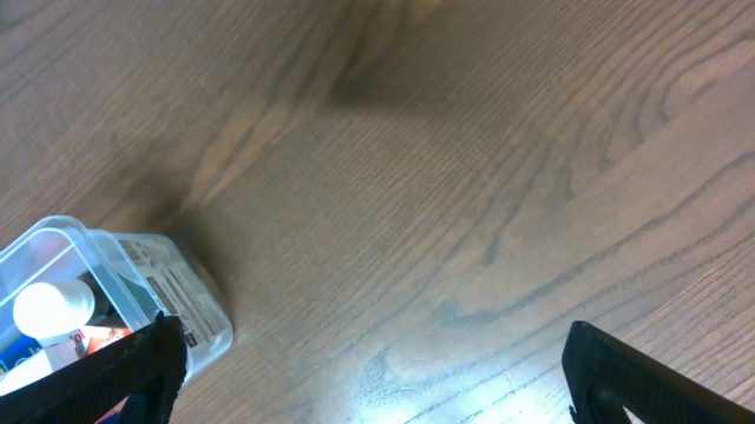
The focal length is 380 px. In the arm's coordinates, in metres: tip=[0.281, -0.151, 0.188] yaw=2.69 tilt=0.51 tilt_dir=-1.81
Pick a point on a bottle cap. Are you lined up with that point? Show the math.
Bottle cap: at (53, 306)
Where the gripper would land: (406, 275)
Offset right in the image ≈ -0.179 m
Offset up in the image ≈ -0.009 m
Image right, in the arm's axes = (cos(yaw), sin(yaw)) = (cos(2.69), sin(2.69)) = (-0.900, 0.436)
Image up, in the arm's axes = (-sin(yaw), cos(yaw)) = (-0.436, -0.900)
Move = offset right * image right + offset up * image up = -0.179 * (-0.900, 0.436) + (-0.009) * (-0.436, -0.900) = (0.165, -0.070) m
New position = tip + move = (0.281, -0.151) + (0.165, -0.070) = (0.446, -0.221) m
Distance to move = sqrt(0.165^2 + (-0.070)^2) = 0.179 m
Lined up (within 0.02 m)? 0.179 >= 0.02, so no
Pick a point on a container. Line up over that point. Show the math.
Container: at (137, 265)
Where the gripper would land: (406, 275)
Offset right in the image ≈ -0.170 m
Offset up in the image ≈ 0.010 m
Image right, in the arm's axes = (cos(yaw), sin(yaw)) = (cos(2.69), sin(2.69)) = (-0.900, 0.436)
Image up, in the arm's axes = (-sin(yaw), cos(yaw)) = (-0.436, -0.900)
Move = offset right * image right + offset up * image up = -0.170 * (-0.900, 0.436) + 0.010 * (-0.436, -0.900) = (0.149, -0.083) m
New position = tip + move = (0.281, -0.151) + (0.149, -0.083) = (0.430, -0.234) m
Distance to move = sqrt(0.149^2 + (-0.083)^2) = 0.171 m
Lined up before moving (within 0.02 m)? 0.171 >= 0.02, so no
